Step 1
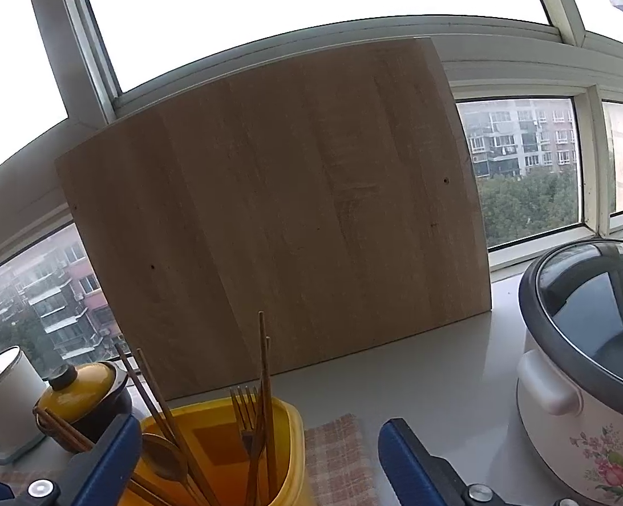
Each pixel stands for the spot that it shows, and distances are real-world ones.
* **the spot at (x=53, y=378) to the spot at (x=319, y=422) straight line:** 39.1cm
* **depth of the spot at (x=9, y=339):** 55.2cm
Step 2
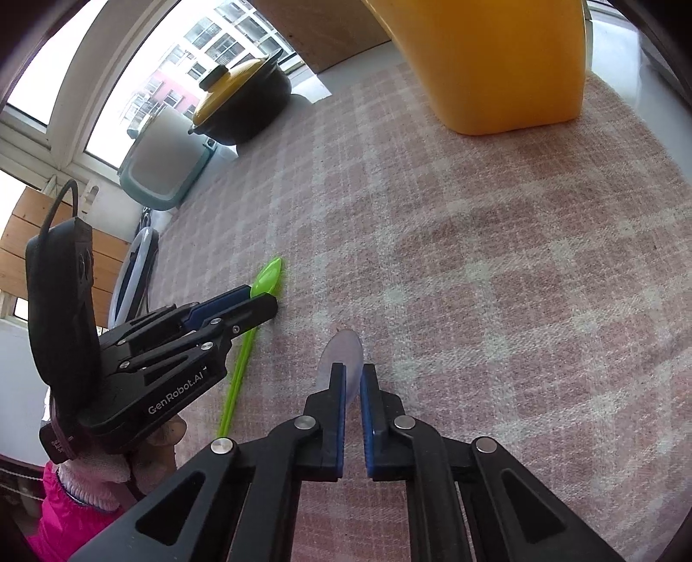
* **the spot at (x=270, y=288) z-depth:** 18.5cm
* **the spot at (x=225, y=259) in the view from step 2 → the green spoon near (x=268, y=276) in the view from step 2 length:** 8.8cm
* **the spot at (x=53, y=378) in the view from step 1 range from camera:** 38.6cm
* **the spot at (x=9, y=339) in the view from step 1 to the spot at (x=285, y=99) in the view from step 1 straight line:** 75.0cm
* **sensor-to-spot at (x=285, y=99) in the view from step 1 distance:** 41.5cm
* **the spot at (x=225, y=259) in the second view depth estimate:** 24.2cm
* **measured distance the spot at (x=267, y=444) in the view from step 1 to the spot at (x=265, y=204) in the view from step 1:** 29.3cm
